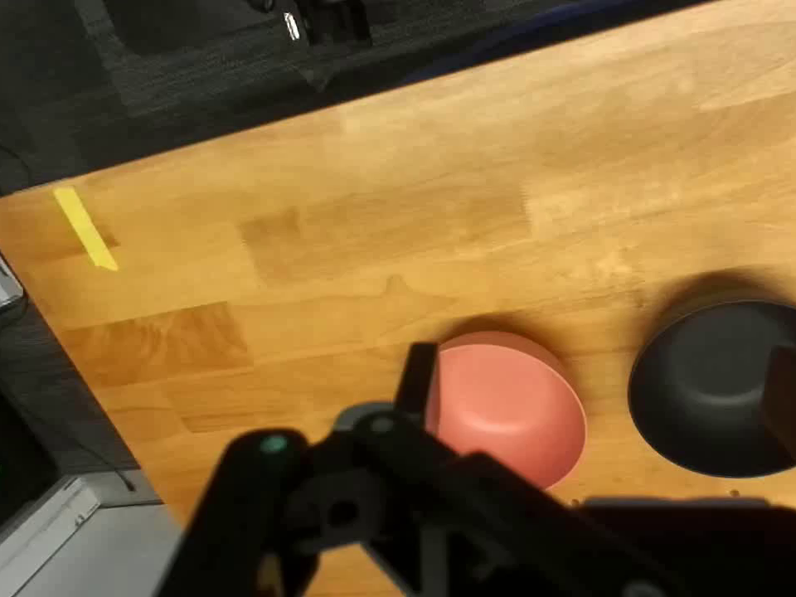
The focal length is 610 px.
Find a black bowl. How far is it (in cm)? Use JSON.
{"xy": [722, 390], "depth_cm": 54.9}
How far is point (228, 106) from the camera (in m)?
1.382
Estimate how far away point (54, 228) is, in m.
0.608
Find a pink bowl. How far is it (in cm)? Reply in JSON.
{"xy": [507, 410], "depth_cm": 60.4}
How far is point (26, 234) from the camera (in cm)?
61.8
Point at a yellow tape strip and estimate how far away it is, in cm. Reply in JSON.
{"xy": [84, 228], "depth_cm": 60.1}
